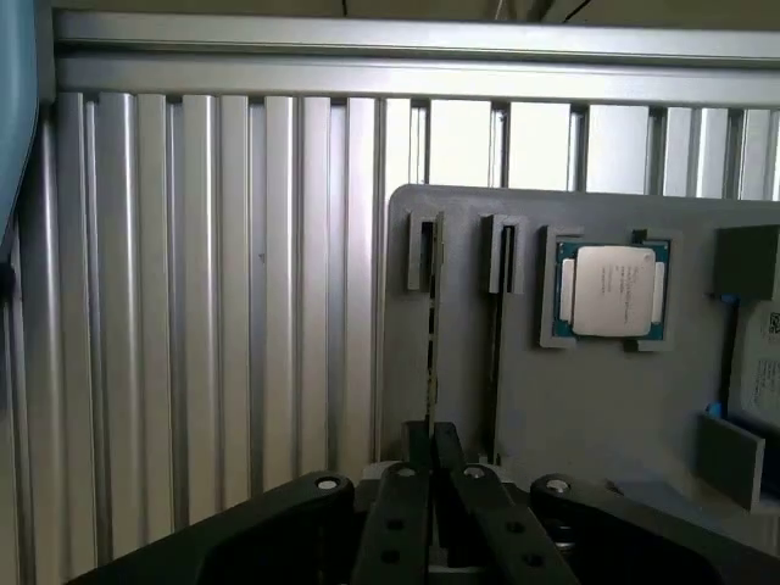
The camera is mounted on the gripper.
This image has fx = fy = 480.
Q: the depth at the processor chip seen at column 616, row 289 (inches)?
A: 8.7 inches
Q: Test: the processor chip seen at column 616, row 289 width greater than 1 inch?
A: yes
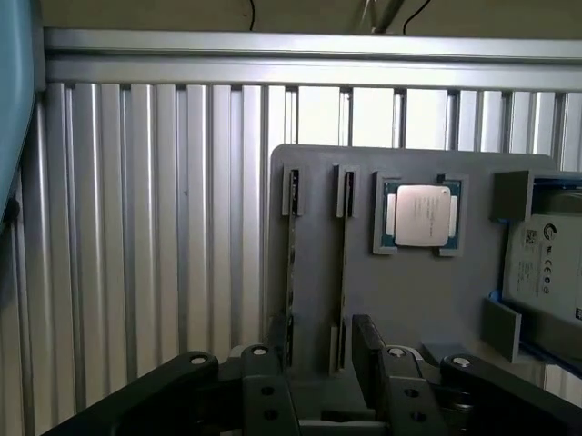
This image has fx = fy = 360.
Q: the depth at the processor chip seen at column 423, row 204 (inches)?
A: 9.6 inches
